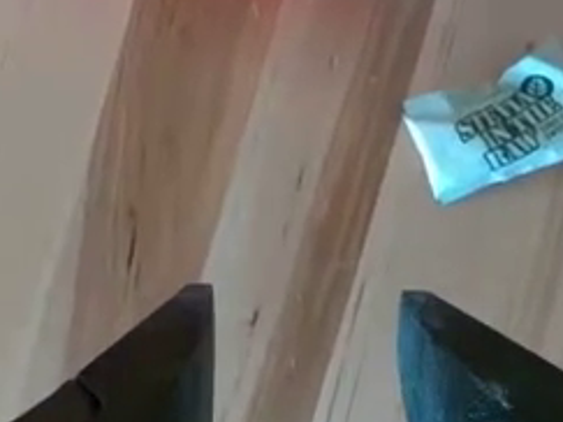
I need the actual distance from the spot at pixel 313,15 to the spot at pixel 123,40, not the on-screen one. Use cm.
About 5.9 cm
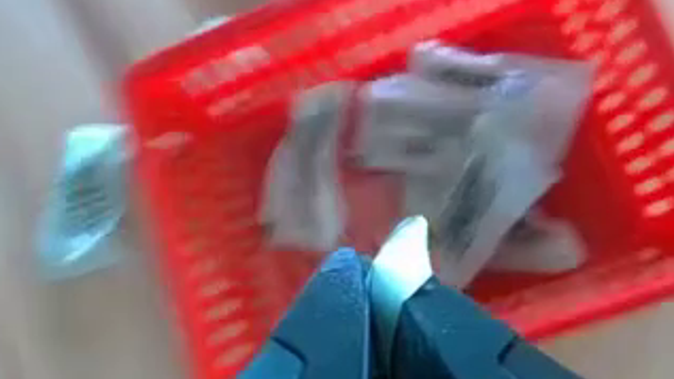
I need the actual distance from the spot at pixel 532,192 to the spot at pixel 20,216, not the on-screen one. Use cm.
About 19.9 cm
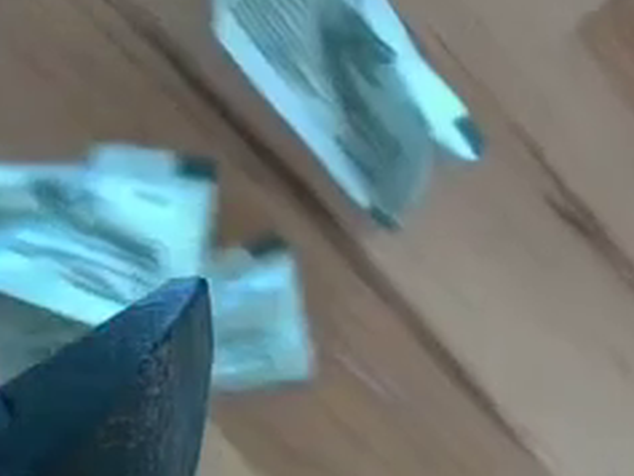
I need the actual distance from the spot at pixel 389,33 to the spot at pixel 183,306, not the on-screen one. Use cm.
About 6.8 cm
